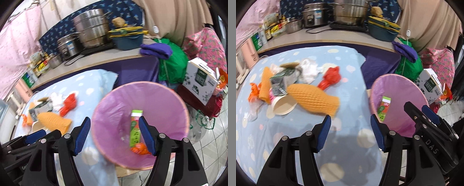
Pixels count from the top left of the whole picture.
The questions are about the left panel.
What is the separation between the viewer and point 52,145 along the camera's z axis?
6.2 centimetres

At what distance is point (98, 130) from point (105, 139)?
3.3cm

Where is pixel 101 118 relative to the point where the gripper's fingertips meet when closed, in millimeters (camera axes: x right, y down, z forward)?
(-39, 24, 109)

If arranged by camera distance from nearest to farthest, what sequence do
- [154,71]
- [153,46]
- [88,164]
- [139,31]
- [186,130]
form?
[186,130] → [88,164] → [153,46] → [139,31] → [154,71]

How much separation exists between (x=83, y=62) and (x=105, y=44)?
23.0cm

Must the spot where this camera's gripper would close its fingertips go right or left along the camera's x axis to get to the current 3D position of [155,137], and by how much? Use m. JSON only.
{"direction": "right", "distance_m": 0.038}

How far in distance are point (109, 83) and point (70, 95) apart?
0.26 meters

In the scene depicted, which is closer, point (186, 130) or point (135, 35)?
point (186, 130)

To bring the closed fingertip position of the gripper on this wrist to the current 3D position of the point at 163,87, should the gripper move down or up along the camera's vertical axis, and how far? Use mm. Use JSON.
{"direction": "up", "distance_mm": 62}

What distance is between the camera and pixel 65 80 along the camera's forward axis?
1.587ft

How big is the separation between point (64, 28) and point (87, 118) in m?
1.20

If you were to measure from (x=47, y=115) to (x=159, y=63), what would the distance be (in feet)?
2.28

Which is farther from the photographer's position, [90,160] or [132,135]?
[132,135]

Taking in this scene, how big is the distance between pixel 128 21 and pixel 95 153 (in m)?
1.00

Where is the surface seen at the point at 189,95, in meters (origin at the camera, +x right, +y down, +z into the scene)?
(0.581, -0.005, 0.508)

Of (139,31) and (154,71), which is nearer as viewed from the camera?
(139,31)

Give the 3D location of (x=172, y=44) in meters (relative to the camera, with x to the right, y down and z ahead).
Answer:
(0.589, -0.527, 0.639)

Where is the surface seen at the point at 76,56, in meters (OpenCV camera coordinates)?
(-0.382, -0.406, 0.771)

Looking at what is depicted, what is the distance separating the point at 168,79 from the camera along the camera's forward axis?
1.965 ft

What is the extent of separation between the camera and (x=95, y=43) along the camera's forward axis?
1.955ft

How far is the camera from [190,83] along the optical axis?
1.581 feet

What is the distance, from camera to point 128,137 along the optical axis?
346 mm

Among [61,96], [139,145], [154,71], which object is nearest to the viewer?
[139,145]

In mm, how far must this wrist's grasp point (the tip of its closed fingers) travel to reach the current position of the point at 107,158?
88

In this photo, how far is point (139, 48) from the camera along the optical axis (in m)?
0.50

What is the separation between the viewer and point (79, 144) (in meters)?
0.07

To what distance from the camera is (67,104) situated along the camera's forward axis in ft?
0.89
